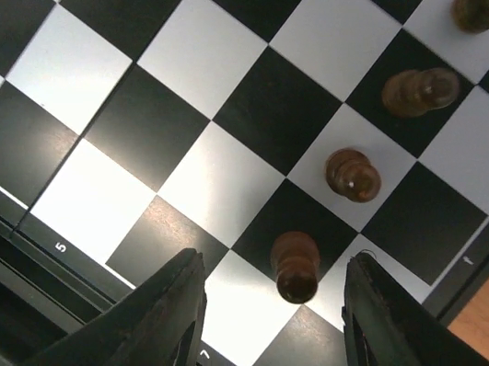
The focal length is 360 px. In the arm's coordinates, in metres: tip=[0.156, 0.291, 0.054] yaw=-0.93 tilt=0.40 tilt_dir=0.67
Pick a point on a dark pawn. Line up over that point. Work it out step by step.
Dark pawn: at (480, 7)
Where the gripper would land: (279, 259)
Gap right in the image ≈ 0.060 m
Gap up in the image ≈ 0.075 m
Image right, in the arm's axes = (cos(yaw), sin(yaw)) = (cos(-0.93), sin(-0.93)) = (0.598, -0.802)
Image up, in the arm's axes = (-sin(yaw), cos(yaw)) = (0.802, 0.598)
Move = gap right * image right + gap up * image up = 0.060 * (0.598, -0.802) + 0.075 * (0.802, 0.598) = (0.096, -0.003) m
New position = tip + move = (0.156, 0.291) + (0.096, -0.003) = (0.252, 0.288) m
Distance to move = sqrt(0.096^2 + (-0.003)^2) = 0.096 m
Lined up before the move (within 0.02 m)? 0.096 >= 0.02, so no
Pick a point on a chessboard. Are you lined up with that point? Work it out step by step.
Chessboard: at (177, 74)
Where the gripper would land: (279, 259)
Gap right in the image ≈ -0.035 m
Gap up in the image ≈ 0.057 m
Image right, in the arm's axes = (cos(yaw), sin(yaw)) = (cos(-0.93), sin(-0.93)) = (0.598, -0.802)
Image up, in the arm's axes = (-sin(yaw), cos(yaw)) = (0.802, 0.598)
Move = gap right * image right + gap up * image up = -0.035 * (0.598, -0.802) + 0.057 * (0.802, 0.598) = (0.025, 0.062) m
New position = tip + move = (0.156, 0.291) + (0.025, 0.062) = (0.181, 0.353) m
Distance to move = sqrt(0.025^2 + 0.062^2) = 0.067 m
Lined up (within 0.02 m)? 0.067 >= 0.02, so no
